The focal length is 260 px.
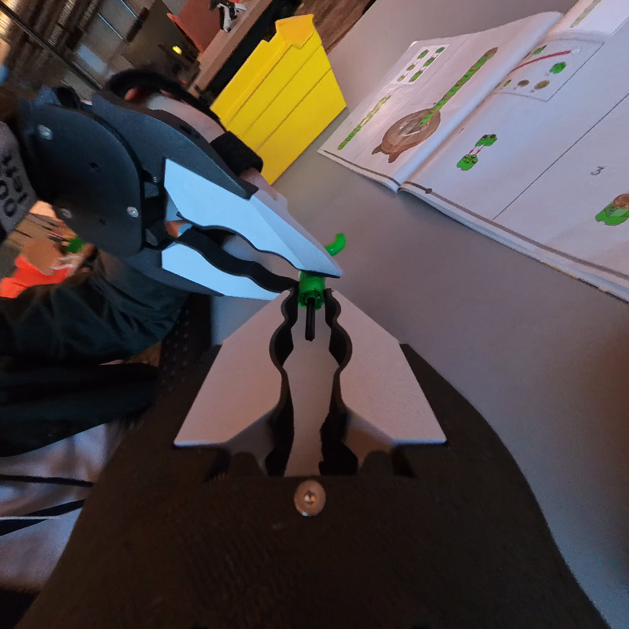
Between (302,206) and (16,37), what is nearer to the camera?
(302,206)

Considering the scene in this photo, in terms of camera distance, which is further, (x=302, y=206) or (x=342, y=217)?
(x=302, y=206)

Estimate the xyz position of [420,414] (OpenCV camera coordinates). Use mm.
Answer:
(28, 27, 70)

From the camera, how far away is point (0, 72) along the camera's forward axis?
4.007m

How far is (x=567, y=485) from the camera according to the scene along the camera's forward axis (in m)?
0.110

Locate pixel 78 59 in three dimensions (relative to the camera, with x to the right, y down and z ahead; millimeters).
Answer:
(-4213, -4546, 4710)

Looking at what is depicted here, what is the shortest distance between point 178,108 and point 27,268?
310.2 centimetres

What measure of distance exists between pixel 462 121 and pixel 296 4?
169.0 cm

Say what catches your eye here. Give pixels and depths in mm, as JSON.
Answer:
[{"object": "yellow bin", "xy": [283, 98], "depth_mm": 346}, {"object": "open instruction booklet", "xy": [510, 135], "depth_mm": 185}, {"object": "black axle", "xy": [309, 323], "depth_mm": 137}]

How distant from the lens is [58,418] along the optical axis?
0.315 meters

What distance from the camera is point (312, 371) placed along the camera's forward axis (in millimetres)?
219

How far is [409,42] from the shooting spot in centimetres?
34.9

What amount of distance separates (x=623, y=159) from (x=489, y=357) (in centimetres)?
13.3

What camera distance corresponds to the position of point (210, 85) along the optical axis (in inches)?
51.02

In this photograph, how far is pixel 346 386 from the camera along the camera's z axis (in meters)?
0.078

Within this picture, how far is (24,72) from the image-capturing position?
4267mm

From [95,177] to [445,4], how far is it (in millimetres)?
471

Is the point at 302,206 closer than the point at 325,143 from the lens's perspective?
Yes
